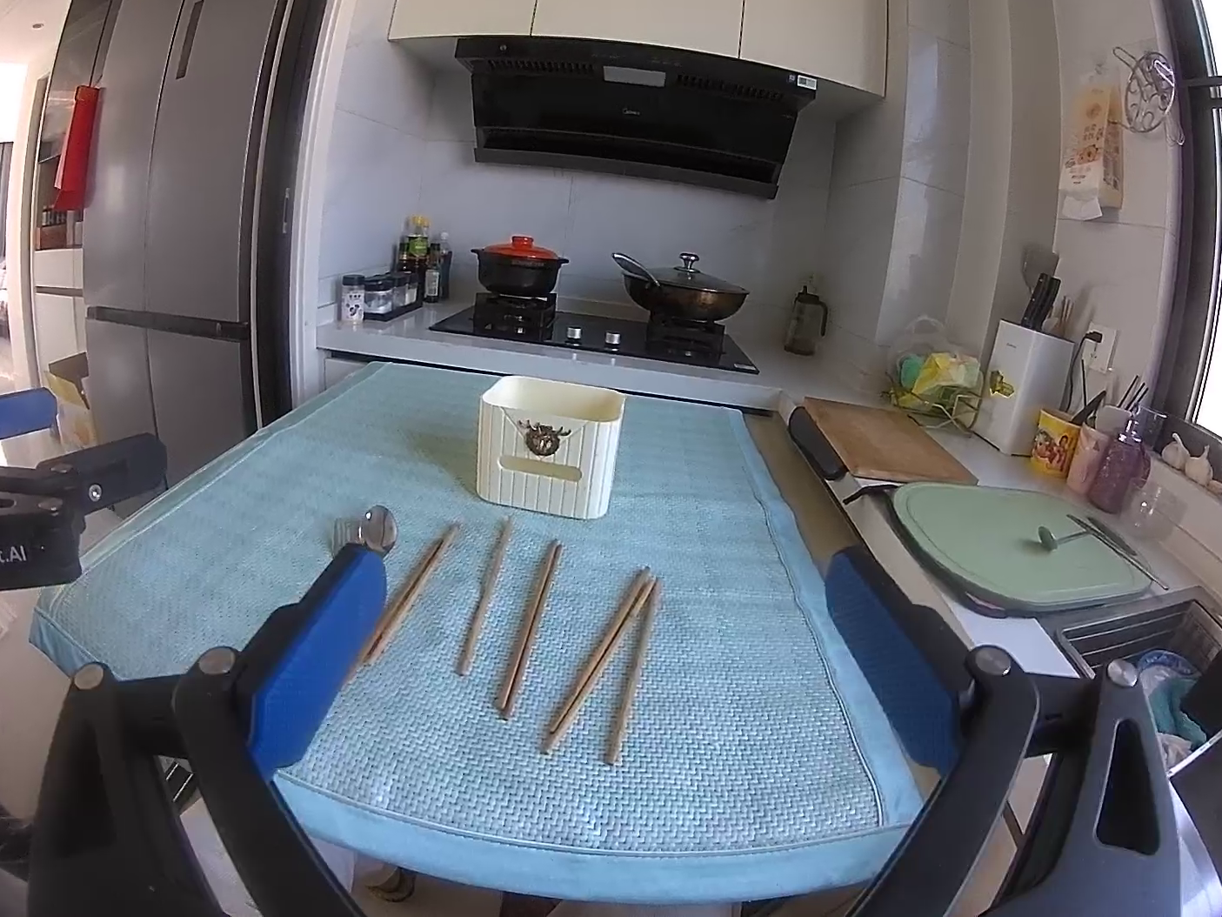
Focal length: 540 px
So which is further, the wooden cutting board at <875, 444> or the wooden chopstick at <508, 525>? wooden cutting board
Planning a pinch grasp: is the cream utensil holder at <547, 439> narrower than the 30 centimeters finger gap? yes
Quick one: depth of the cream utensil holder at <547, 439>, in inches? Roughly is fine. 23
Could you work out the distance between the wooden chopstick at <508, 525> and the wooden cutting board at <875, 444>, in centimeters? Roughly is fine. 55
